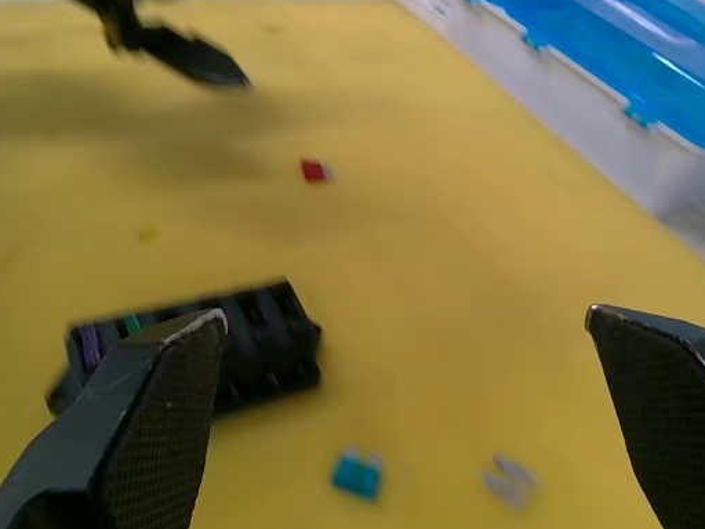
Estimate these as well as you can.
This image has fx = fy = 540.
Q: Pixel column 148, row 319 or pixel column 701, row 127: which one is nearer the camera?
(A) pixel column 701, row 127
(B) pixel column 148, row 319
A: (B) pixel column 148, row 319
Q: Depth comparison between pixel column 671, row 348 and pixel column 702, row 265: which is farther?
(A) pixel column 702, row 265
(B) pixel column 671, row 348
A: (A) pixel column 702, row 265
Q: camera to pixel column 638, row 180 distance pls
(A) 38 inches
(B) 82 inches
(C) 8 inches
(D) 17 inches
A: (D) 17 inches
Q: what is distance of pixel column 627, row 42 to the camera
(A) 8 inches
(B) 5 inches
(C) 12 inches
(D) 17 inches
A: (D) 17 inches
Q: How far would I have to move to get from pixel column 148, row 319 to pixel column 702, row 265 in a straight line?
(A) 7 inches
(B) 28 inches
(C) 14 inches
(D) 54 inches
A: (C) 14 inches
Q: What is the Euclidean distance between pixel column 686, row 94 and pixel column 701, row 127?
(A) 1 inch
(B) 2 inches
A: (A) 1 inch
